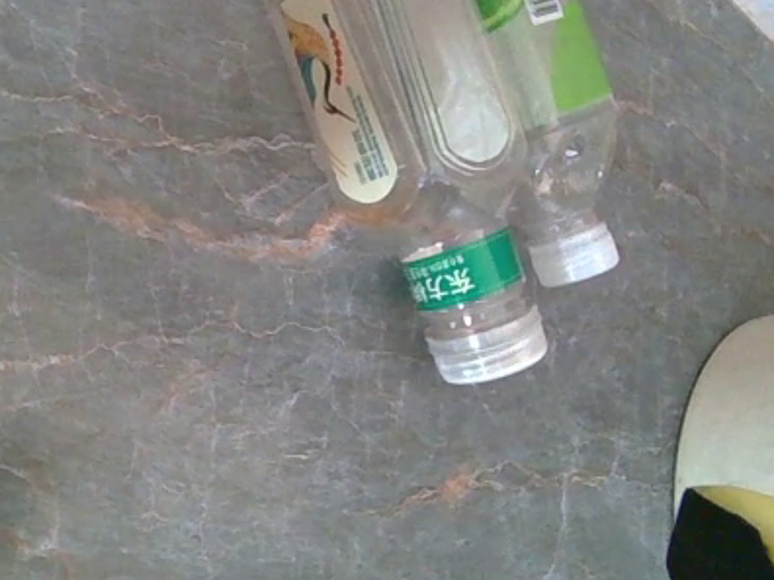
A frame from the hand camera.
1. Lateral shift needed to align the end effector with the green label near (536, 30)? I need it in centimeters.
Just about 8.8 centimeters right.
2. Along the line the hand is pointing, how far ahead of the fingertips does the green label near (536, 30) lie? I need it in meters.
0.217 meters.
